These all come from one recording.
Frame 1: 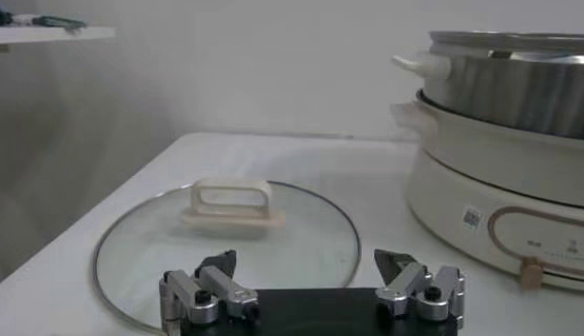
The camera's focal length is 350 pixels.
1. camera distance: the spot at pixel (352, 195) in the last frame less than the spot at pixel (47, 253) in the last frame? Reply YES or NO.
NO.
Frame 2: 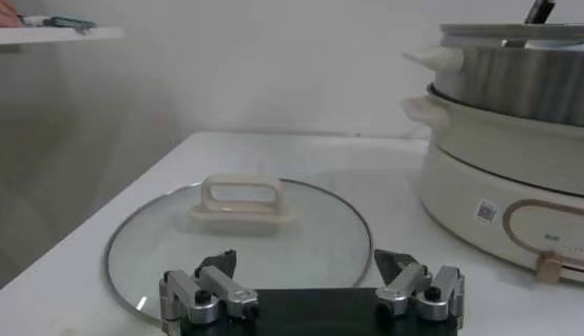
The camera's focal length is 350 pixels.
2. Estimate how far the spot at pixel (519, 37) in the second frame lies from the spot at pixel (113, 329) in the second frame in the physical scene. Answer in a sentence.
I get 40.5 centimeters.
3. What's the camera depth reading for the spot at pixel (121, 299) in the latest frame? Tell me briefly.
About 29.7 centimeters.
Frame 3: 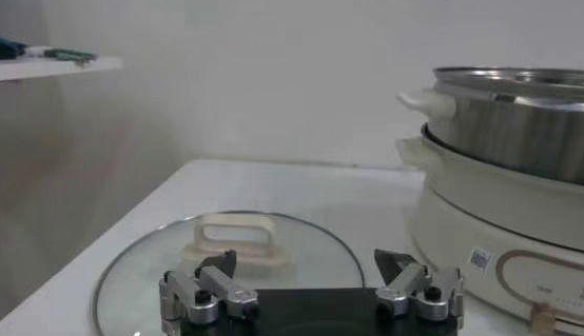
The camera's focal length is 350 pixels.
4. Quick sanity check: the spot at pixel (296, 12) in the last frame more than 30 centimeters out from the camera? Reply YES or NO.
YES.
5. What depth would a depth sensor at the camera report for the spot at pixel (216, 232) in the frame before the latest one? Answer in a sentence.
It's about 39.6 centimeters away.
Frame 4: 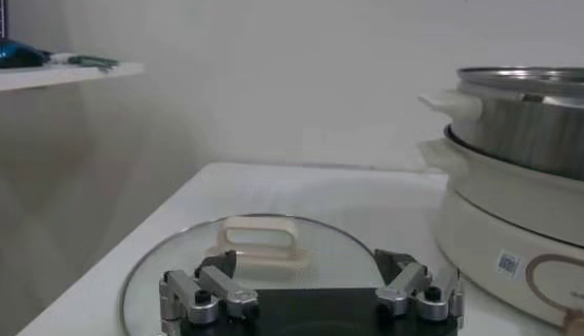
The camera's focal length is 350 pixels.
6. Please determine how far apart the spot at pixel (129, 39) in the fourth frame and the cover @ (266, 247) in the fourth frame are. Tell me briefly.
About 60.4 centimeters apart.
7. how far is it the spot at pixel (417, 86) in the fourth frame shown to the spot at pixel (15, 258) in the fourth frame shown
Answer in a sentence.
The distance is about 119.8 centimeters.
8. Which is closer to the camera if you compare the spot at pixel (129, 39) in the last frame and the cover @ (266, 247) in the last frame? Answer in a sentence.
The cover @ (266, 247) in the last frame is in front.
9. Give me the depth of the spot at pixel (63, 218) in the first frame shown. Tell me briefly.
93.1 centimeters.
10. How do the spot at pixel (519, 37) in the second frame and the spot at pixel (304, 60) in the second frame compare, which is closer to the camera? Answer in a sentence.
It looks like the spot at pixel (519, 37) in the second frame is nearer.
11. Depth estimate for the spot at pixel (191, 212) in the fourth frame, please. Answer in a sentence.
It's about 55.2 centimeters away.
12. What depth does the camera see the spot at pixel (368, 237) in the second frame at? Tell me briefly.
About 38.9 centimeters.
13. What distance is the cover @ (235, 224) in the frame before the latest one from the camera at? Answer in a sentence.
The cover @ (235, 224) in the frame before the latest one sits about 36.6 centimeters away.
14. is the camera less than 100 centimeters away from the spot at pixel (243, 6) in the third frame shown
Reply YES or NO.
YES.
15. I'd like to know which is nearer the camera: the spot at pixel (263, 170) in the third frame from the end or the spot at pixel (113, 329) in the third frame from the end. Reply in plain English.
Going with the spot at pixel (113, 329) in the third frame from the end.
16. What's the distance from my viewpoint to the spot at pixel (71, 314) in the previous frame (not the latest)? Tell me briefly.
Looks like 32.4 centimeters.
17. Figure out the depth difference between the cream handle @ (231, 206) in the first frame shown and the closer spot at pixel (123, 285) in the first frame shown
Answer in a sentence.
It's 7.1 centimeters deeper.
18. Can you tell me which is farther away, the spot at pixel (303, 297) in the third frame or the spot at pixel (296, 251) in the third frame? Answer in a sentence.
The spot at pixel (296, 251) in the third frame, it's more distant.
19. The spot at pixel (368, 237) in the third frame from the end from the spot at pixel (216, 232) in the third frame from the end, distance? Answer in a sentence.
The distance is about 17.2 centimeters.
